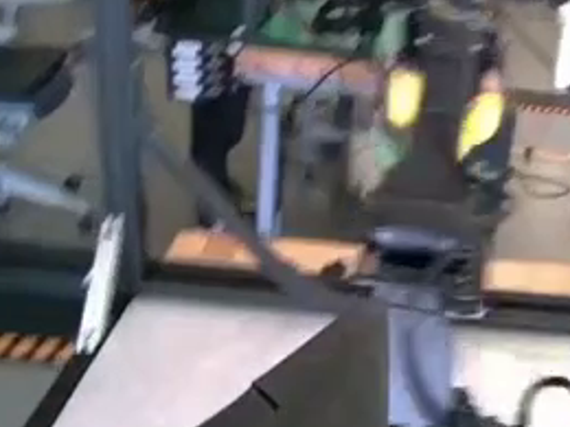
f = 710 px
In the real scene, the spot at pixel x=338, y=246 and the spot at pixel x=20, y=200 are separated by 87.3 inches, point to point.
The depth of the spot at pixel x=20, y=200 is 119.4 inches.
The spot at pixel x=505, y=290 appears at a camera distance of 37.9 inches.
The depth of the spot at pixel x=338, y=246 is 43.9 inches.
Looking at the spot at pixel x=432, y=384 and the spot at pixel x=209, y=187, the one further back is the spot at pixel x=209, y=187.
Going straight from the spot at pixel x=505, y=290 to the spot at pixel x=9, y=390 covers 61.3 inches.
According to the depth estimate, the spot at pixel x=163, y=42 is 92.0 inches from the camera.
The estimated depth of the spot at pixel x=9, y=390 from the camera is 81.1 inches.
